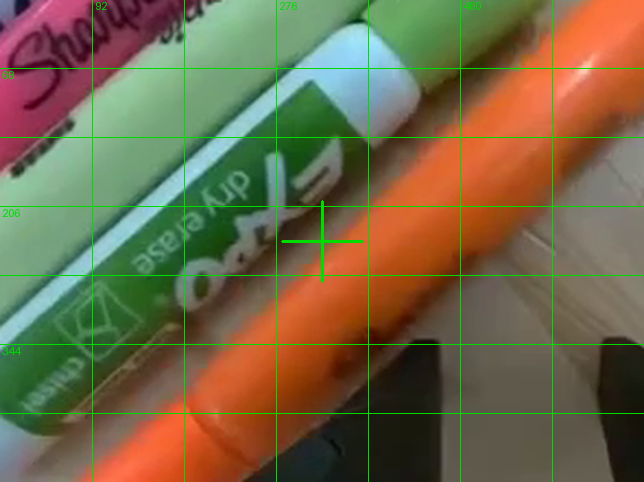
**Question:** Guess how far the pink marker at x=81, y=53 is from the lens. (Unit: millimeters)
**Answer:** approximately 113 mm

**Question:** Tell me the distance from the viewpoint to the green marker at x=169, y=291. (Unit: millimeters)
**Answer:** approximately 107 mm

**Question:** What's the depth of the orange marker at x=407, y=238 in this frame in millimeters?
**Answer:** approximately 97 mm

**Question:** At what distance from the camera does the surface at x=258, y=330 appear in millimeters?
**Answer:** approximately 104 mm

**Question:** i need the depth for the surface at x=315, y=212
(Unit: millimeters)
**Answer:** approximately 115 mm

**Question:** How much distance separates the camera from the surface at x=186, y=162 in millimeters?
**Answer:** approximately 107 mm

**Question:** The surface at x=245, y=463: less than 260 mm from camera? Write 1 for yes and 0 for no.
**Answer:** 1

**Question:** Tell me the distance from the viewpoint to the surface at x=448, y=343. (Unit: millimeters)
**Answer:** approximately 109 mm

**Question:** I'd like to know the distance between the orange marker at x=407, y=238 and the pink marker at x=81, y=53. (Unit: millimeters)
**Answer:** approximately 57 mm

